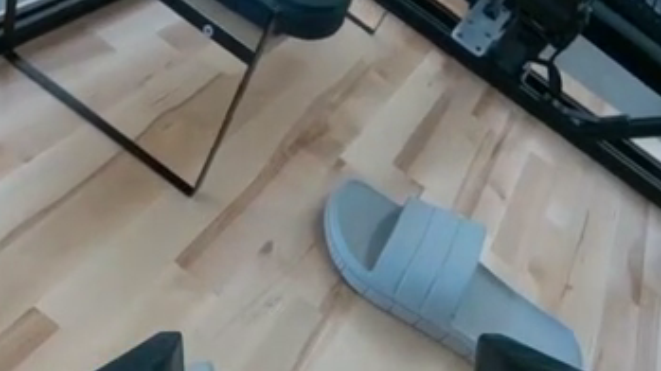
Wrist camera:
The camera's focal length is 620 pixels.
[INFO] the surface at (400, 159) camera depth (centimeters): 62
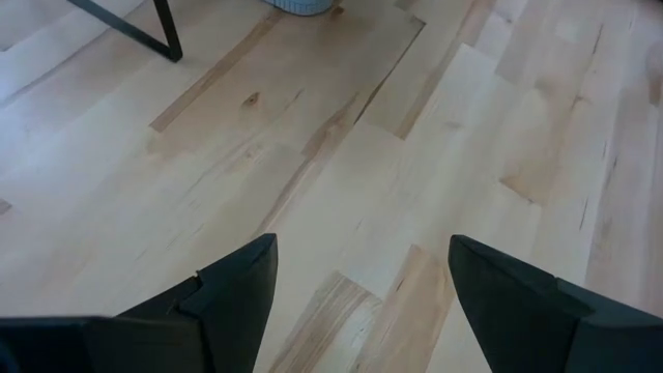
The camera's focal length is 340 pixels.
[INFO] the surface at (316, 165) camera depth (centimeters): 27
